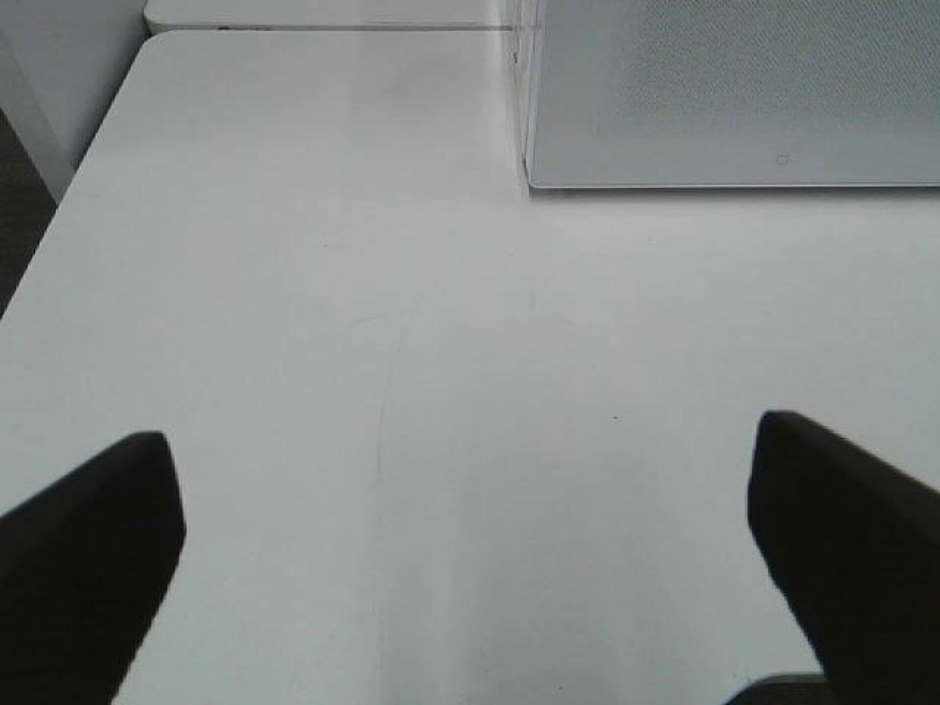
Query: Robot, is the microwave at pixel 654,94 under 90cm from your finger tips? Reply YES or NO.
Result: YES.
